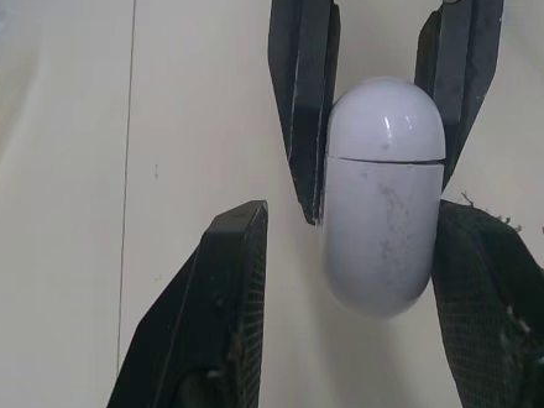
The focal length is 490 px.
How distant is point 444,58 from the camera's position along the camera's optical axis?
97 millimetres

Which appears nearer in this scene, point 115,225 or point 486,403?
point 486,403

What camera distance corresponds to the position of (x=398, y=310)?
8.6 cm

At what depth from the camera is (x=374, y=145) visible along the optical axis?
0.081 meters

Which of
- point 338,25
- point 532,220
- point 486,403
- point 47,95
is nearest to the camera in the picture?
point 486,403

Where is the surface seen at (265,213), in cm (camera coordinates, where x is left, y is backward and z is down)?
(0.1, -9.0, 0.2)

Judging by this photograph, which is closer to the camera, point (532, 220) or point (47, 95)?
point (532, 220)

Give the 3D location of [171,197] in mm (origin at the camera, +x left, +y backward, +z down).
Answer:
(62, -306, -4)

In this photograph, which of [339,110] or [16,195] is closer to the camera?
[339,110]

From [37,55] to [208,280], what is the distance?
45.0 centimetres

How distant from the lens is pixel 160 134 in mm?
337

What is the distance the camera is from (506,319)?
0.063 meters

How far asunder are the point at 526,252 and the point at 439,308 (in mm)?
22

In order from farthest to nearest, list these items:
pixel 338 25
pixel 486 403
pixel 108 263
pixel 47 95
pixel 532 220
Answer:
pixel 47 95 → pixel 108 263 → pixel 532 220 → pixel 338 25 → pixel 486 403

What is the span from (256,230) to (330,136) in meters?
0.022

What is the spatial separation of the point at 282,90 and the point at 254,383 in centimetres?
5.8

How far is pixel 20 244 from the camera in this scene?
13.41 inches

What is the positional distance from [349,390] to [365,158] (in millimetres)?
160

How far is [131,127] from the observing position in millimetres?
351

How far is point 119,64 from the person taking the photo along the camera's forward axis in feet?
1.288

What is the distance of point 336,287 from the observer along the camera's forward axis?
0.277 ft

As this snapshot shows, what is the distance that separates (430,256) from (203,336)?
4.2 centimetres

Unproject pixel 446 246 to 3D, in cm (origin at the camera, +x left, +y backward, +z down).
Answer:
(-2.9, -8.0, 0.7)
